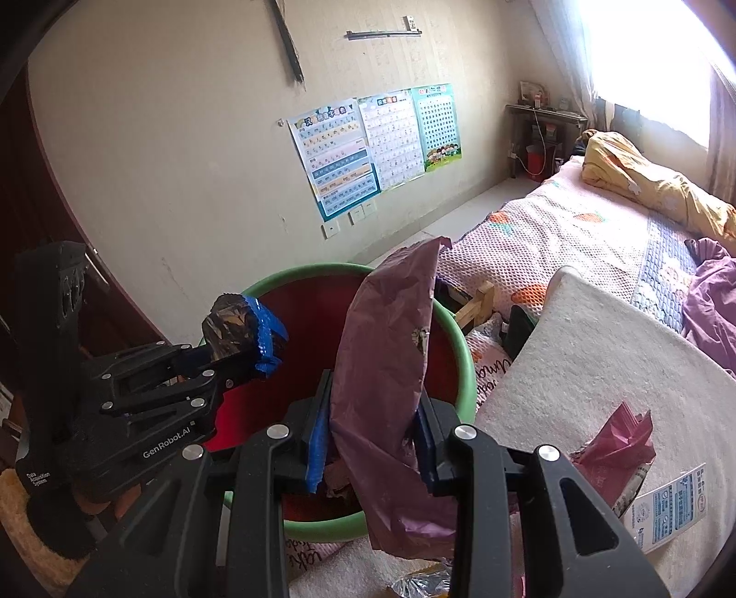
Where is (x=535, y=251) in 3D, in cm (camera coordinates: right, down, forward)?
(52.2, -18.5, 76.8)

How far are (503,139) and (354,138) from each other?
1.506 metres

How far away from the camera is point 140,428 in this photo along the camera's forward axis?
0.080m

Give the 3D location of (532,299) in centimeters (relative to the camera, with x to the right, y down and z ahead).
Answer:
(42.2, -2.7, 64.5)

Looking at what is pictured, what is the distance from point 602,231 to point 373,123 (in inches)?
47.08

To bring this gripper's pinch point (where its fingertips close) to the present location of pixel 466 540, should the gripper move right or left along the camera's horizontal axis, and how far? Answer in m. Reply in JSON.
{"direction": "right", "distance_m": 0.018}

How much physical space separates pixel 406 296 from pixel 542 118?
2735mm

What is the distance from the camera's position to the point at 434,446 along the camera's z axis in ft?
0.237

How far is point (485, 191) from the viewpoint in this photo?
2.045 m

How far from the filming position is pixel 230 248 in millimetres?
1158

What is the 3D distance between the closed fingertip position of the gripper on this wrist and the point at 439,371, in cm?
10.3

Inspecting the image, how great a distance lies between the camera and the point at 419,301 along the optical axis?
0.300 ft

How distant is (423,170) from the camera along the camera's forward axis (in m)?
1.599

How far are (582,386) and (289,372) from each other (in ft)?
1.015

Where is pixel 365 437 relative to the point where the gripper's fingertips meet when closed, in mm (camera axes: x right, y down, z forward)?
(-2, 8, -38)

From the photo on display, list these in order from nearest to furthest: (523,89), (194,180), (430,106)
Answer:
1. (194,180)
2. (430,106)
3. (523,89)

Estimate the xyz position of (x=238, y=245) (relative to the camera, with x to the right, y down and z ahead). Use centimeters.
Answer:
(-59.5, -29.6, 117.3)

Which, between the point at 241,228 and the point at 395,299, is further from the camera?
the point at 241,228

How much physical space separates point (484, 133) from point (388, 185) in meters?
1.024

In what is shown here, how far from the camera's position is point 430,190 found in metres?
1.711

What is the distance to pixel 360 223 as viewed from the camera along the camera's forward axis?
1.527 m

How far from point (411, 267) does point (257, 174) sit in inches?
48.42

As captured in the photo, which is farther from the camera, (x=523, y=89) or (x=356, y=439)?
(x=523, y=89)

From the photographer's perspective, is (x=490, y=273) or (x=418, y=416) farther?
(x=490, y=273)

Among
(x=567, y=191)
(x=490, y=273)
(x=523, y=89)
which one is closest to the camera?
(x=490, y=273)

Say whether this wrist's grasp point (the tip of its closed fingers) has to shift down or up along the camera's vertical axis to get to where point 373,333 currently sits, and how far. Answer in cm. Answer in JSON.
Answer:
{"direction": "up", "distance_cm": 2.8}

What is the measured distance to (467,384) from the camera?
167mm
